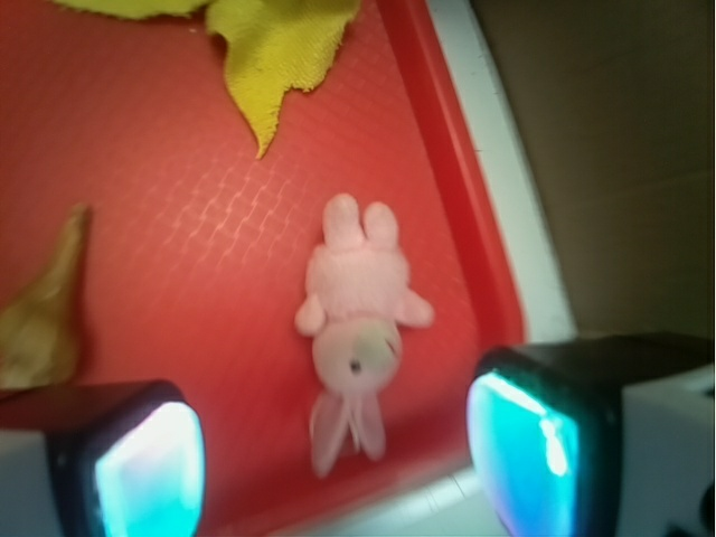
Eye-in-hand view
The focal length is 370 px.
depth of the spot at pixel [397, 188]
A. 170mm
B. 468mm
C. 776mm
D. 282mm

A.

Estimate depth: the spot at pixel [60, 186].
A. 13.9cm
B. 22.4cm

A.

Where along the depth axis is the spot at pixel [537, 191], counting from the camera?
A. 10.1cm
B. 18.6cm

B.

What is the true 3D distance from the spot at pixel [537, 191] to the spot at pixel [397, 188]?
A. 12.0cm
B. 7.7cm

B.

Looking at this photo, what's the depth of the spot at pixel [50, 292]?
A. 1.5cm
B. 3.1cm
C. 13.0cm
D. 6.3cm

C.

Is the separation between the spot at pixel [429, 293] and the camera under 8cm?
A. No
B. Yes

A.

